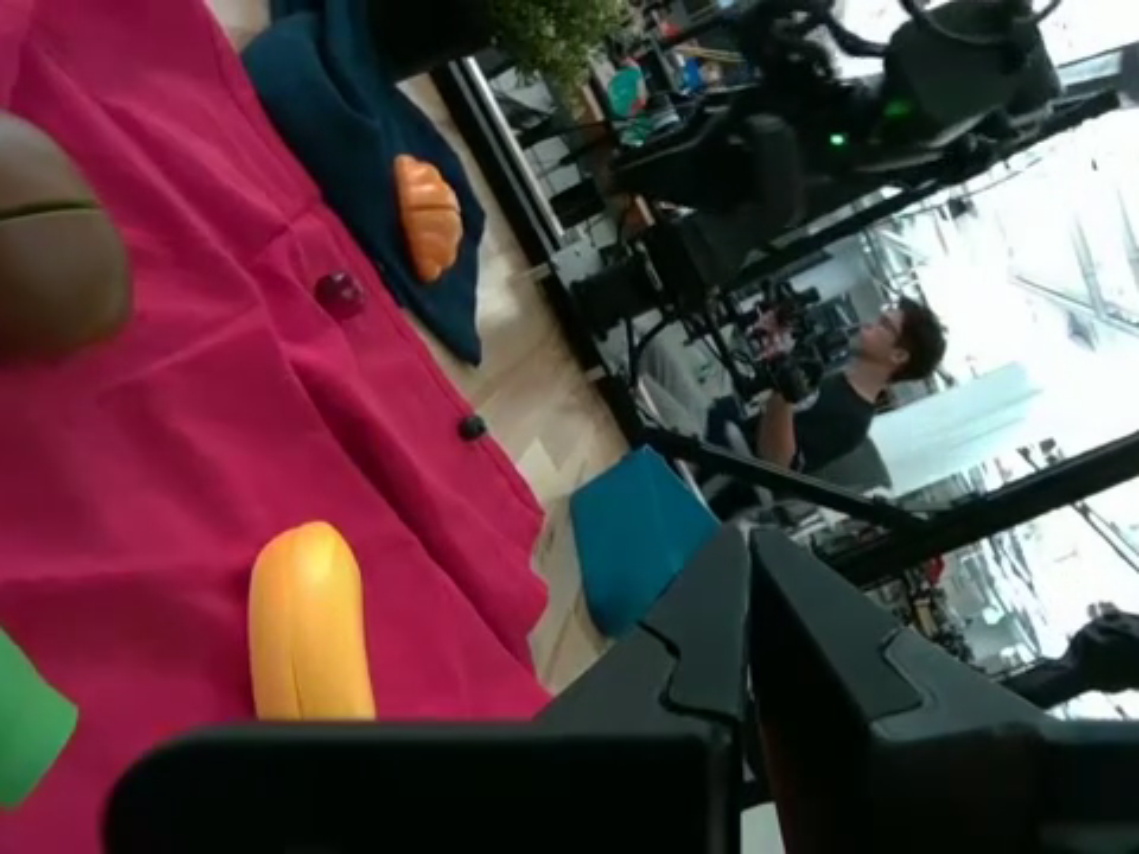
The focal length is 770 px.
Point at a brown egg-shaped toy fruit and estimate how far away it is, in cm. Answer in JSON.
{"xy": [27, 262], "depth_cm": 18.7}
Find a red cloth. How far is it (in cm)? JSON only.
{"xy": [259, 416], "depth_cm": 28.3}
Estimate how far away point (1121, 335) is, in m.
4.053
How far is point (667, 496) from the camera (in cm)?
61.5
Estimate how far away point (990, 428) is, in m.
4.249
